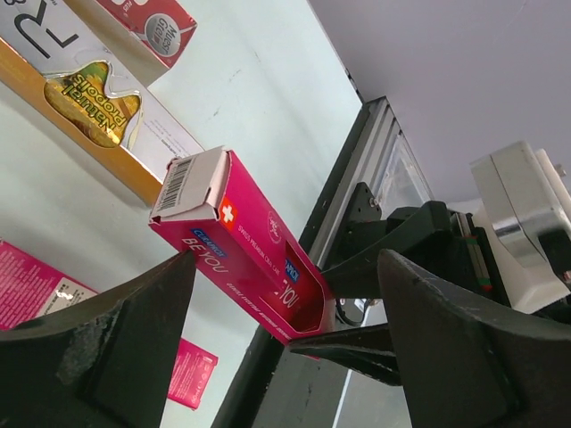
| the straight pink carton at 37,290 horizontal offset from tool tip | left: 131 mm |
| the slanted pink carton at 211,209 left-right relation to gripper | left |
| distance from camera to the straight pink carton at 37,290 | 182 mm |
